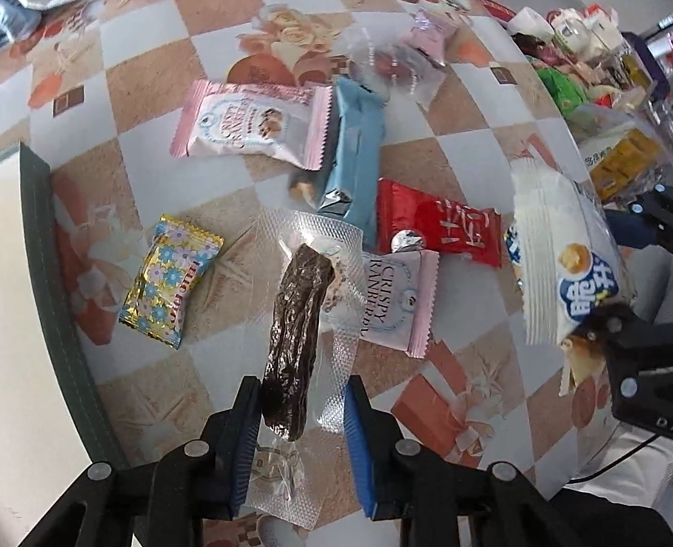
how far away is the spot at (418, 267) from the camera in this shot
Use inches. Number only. 6.5
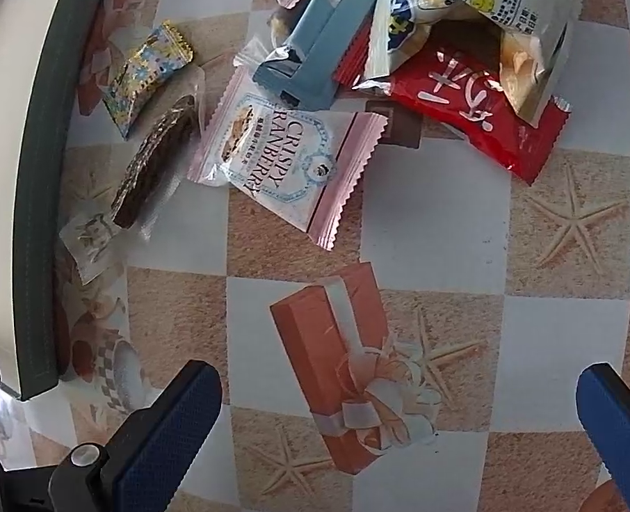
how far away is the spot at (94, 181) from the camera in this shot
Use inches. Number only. 8.7
